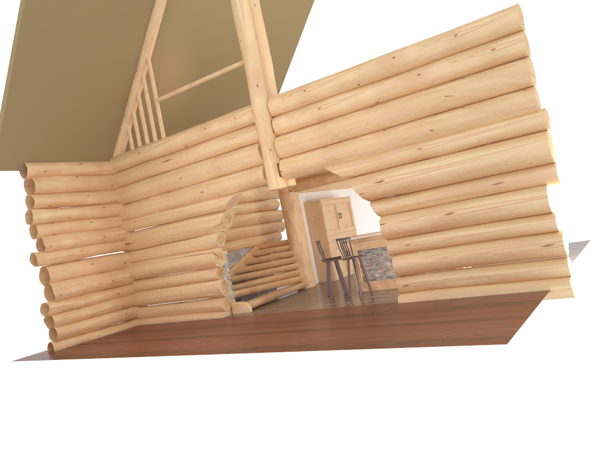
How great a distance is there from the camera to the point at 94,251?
13.3 metres

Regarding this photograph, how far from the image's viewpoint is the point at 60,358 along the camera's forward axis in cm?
1098

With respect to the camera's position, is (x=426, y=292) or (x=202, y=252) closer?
(x=426, y=292)

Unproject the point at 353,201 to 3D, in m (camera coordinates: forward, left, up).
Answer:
(18.34, -1.62, 0.98)

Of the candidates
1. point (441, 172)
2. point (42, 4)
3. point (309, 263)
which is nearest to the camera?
point (441, 172)

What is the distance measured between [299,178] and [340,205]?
250 centimetres

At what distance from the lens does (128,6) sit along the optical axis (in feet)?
39.8

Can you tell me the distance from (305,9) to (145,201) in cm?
825

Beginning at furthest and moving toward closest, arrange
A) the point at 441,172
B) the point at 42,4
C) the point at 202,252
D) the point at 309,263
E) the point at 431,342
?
the point at 309,263 → the point at 202,252 → the point at 42,4 → the point at 441,172 → the point at 431,342

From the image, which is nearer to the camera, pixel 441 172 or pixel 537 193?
pixel 537 193

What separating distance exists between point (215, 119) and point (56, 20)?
3.78 meters

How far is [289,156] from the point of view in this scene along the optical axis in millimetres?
11013

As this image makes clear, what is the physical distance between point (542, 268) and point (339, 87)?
4.87m

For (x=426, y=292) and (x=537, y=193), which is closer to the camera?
(x=537, y=193)

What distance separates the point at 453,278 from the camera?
9.23 meters

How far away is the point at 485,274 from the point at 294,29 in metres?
11.3

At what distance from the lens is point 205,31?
14.3 metres

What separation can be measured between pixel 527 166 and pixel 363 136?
9.82ft

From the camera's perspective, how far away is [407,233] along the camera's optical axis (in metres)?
9.67

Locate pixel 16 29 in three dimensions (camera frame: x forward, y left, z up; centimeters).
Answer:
(1063, 581, 401)

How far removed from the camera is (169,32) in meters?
13.4

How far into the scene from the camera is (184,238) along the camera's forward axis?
42.7ft

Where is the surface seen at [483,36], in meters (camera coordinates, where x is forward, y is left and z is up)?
(8.60, -2.87, 3.14)
